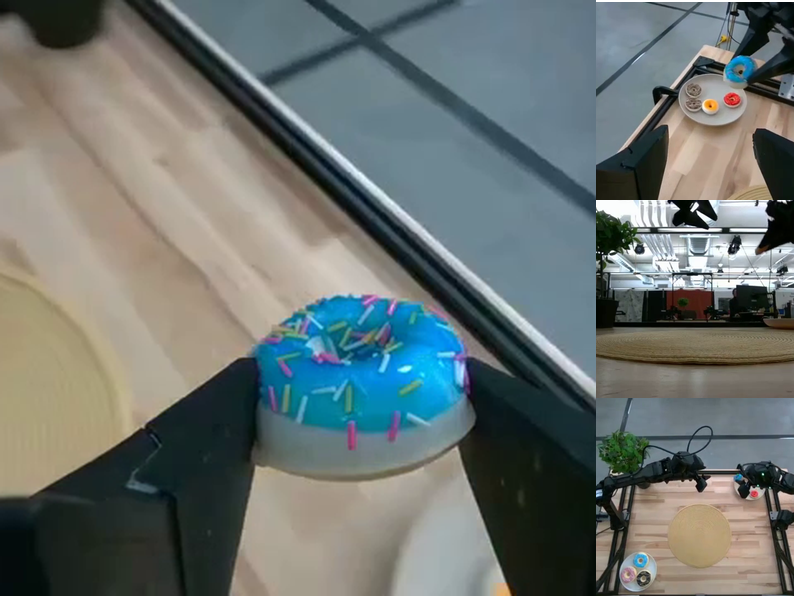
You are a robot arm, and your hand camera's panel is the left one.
Prompt: 2 cm wide hole, the blue donut at (363, 385) pass or not
Response: no

Prompt: The blue donut at (363, 385) — depth (cm)? Tell me briefly.
Response: Somewhere near 8.7 cm.

